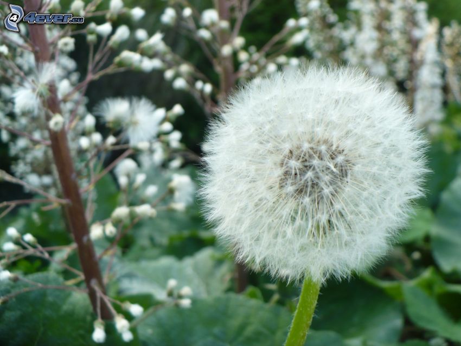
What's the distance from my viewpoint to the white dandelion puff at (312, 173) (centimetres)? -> 16.1 centimetres
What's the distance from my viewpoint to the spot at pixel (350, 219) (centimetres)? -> 15.8 centimetres
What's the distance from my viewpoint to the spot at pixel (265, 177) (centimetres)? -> 16.3 centimetres
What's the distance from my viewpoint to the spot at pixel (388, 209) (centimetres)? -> 15.8 centimetres
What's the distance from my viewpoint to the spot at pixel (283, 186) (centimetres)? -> 16.3 centimetres
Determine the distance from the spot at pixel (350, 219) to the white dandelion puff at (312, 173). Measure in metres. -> 0.013 metres
